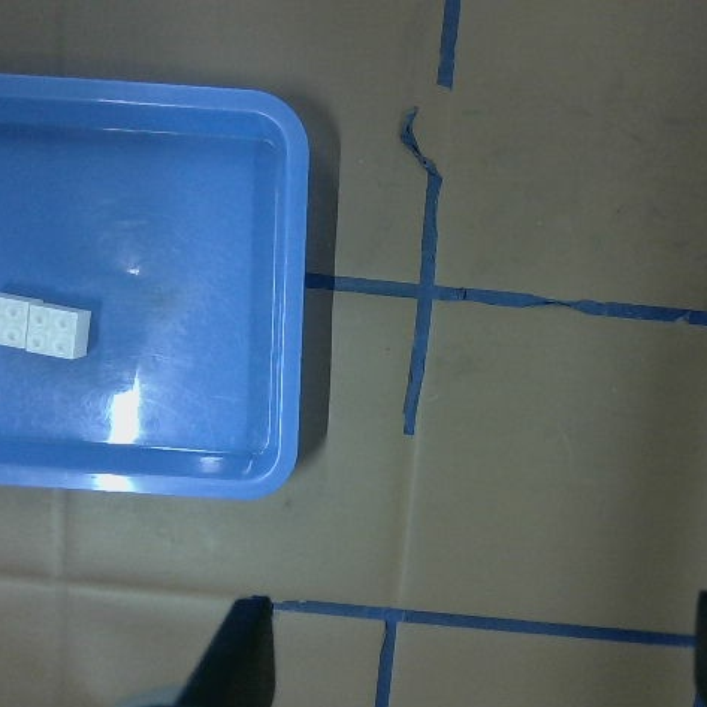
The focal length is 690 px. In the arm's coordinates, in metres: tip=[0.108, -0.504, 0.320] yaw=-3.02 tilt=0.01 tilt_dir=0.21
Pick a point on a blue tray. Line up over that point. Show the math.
Blue tray: pixel (145, 205)
Going straight down, the gripper lands at: (452, 398)
Offset right in the picture ≈ -0.204 m
Offset up in the picture ≈ 0.136 m
Picture right, in the arm's axes = (cos(yaw), sin(yaw)) = (cos(-3.02), sin(-3.02)) = (-0.993, -0.121)
Picture up, in the arm's axes = (-sin(yaw), cos(yaw)) = (0.121, -0.993)
Move = offset right · picture right + offset up · picture up = -0.204 · (-0.993, -0.121) + 0.136 · (0.121, -0.993) = (0.219, -0.110) m
New position = tip + move = (0.108, -0.504) + (0.219, -0.110) = (0.327, -0.614) m
Distance to move = √(0.219² + (-0.110)²) = 0.245 m
Already lined up (within 0.02 m)? 0.245 ≥ 0.02, so no
